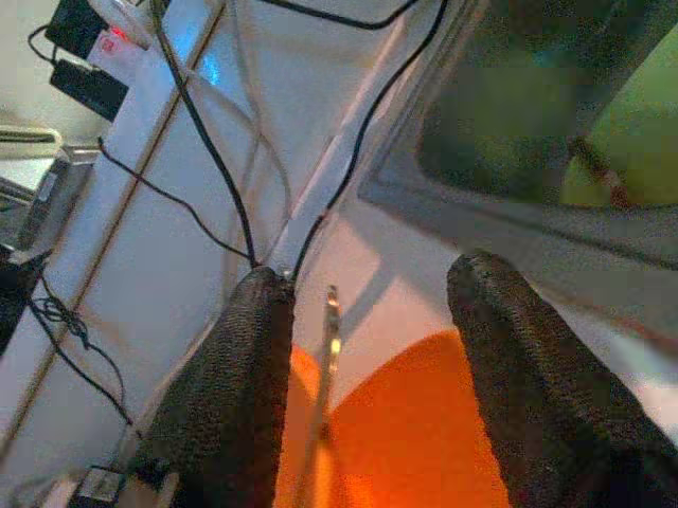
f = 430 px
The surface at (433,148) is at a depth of 371 millimetres.
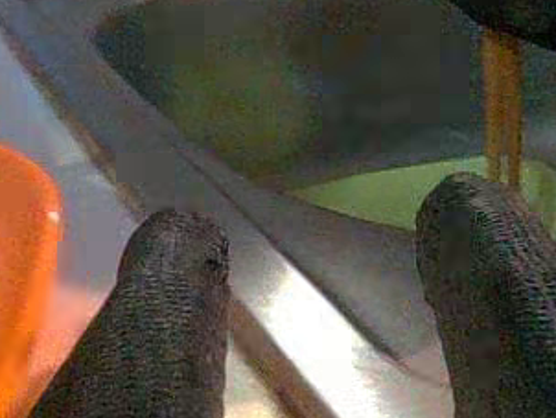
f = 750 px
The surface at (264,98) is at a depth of 510 millimetres.
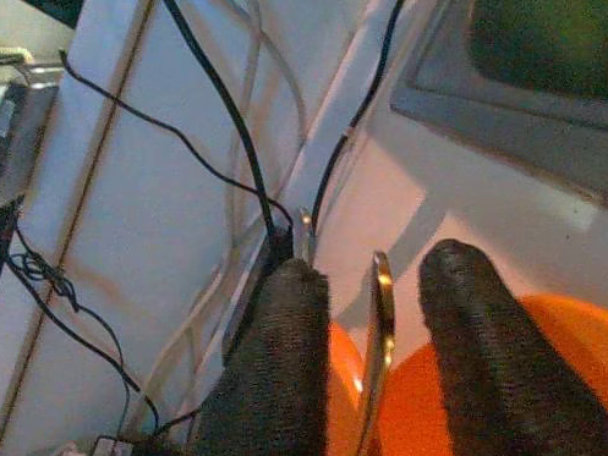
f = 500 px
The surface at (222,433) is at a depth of 61 millimetres.
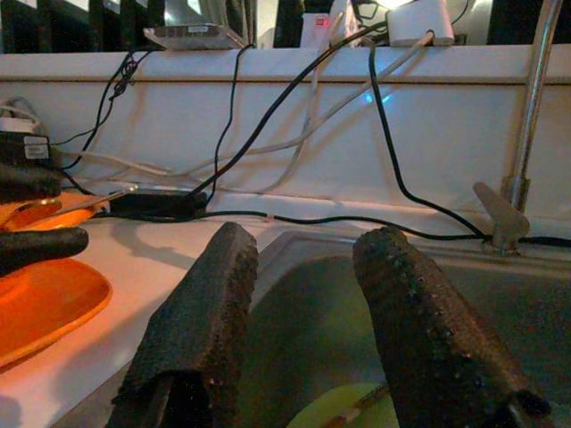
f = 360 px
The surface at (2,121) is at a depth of 537 millimetres.
